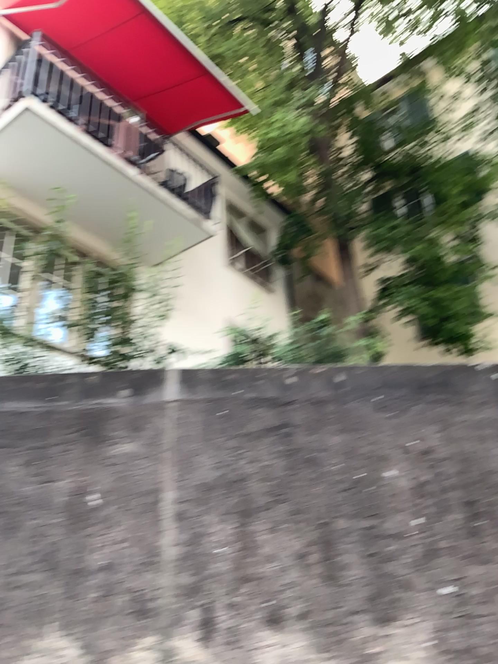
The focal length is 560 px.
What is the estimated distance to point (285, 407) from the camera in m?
2.30

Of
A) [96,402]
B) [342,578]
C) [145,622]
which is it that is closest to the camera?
[145,622]

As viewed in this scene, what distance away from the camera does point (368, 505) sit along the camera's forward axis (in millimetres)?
2137

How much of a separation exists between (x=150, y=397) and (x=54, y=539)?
0.63m

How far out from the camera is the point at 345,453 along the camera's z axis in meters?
2.23

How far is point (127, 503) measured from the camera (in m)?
2.07

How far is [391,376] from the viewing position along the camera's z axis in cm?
241

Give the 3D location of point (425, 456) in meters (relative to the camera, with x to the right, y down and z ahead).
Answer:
(0.71, 0.51, 2.26)

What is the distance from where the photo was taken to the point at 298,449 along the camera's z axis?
7.31 ft

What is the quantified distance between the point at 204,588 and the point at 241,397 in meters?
0.73

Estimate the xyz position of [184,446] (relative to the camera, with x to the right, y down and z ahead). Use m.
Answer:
(-0.26, 0.46, 2.19)

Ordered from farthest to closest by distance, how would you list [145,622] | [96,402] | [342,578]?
1. [96,402]
2. [342,578]
3. [145,622]

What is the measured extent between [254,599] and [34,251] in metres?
3.75

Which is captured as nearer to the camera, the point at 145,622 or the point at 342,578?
the point at 145,622

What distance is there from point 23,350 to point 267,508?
9.80 feet

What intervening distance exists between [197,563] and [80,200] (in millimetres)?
3763

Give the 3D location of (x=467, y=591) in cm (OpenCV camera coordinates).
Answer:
(78, 94, 201)

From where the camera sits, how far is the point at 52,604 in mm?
1890

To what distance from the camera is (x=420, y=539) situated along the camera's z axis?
209cm

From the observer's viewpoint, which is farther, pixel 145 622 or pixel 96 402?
pixel 96 402

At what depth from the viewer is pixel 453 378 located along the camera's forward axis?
7.94 ft

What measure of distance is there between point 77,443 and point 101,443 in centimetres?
9
